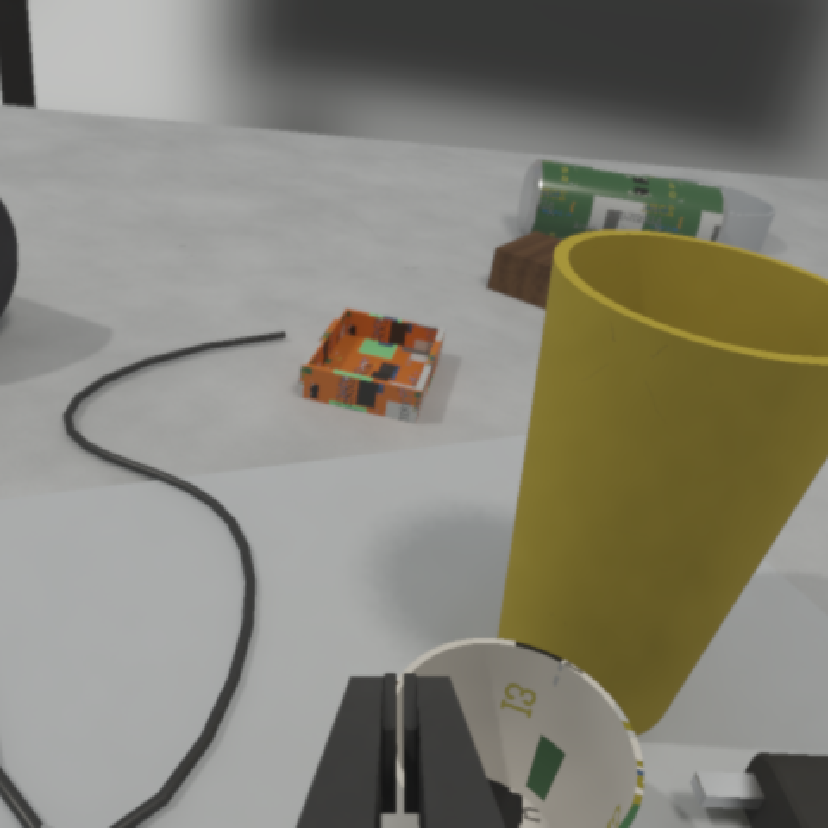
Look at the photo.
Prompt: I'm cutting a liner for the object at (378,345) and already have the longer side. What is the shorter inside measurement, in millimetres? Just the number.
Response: 45

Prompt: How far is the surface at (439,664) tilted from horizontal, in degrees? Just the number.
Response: 89

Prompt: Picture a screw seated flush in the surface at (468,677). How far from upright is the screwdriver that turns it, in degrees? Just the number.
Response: 89

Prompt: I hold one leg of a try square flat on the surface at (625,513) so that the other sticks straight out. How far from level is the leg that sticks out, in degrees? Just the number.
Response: 5

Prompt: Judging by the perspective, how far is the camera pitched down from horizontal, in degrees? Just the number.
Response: 30

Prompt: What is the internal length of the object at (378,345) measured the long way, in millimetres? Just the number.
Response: 60

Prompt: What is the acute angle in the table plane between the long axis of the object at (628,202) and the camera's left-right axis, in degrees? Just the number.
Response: 0

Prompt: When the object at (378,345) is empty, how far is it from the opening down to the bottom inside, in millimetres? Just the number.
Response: 12

